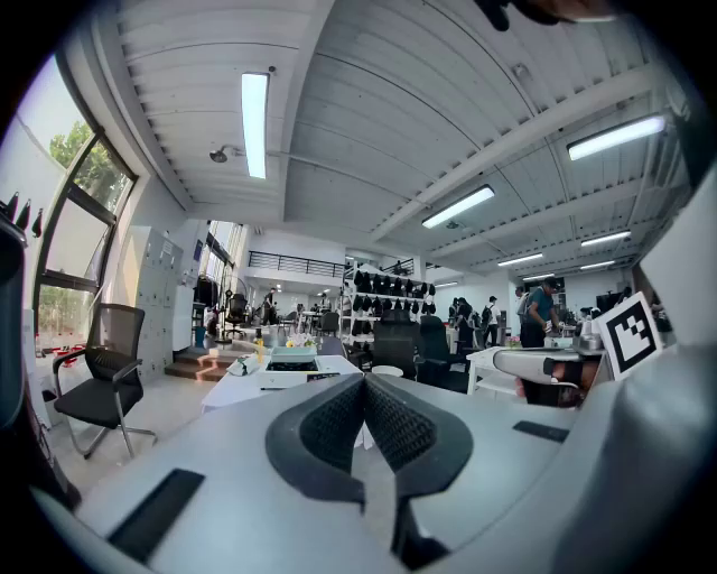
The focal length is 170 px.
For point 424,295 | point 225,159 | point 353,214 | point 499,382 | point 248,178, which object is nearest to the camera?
point 499,382

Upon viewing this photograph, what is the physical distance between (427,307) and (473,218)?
1.98 metres

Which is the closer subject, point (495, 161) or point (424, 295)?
point (495, 161)

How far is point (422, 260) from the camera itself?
4160 mm

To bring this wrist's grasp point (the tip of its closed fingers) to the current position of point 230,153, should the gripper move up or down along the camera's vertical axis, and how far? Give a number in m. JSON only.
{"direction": "up", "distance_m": 1.734}

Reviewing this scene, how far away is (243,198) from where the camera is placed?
2.39 meters

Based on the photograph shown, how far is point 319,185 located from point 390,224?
1.42m

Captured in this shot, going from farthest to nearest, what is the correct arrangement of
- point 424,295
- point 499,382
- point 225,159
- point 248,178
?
point 424,295, point 248,178, point 225,159, point 499,382

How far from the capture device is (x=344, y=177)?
204.7cm

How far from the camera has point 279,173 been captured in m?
1.72

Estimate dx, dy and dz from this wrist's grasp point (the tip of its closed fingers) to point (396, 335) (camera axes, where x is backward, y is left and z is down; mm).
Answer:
(-1637, -372, 449)

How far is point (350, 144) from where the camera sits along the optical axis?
1515 mm

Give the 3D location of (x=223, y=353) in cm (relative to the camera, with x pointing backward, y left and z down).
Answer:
(-231.9, 233.5, 111.0)

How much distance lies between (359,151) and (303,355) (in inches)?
82.43

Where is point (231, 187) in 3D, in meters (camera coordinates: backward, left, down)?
(-2.063, 2.049, -1.608)

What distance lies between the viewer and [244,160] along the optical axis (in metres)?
1.61

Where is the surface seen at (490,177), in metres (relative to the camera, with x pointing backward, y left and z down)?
(-1.659, -1.705, -1.464)

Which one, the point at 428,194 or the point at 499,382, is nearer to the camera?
the point at 499,382

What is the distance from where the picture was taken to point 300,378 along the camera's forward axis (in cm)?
59.1

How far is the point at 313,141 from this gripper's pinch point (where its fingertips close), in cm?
221.0

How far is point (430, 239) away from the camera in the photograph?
3674 millimetres

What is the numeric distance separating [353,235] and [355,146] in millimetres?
2028

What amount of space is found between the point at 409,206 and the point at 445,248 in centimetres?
199.5

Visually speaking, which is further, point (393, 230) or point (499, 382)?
point (393, 230)

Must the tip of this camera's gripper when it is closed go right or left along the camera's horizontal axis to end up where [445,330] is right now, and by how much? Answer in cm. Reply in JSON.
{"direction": "right", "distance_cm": 101.3}

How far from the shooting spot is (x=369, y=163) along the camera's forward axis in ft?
5.84

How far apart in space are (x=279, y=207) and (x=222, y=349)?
273.5 cm
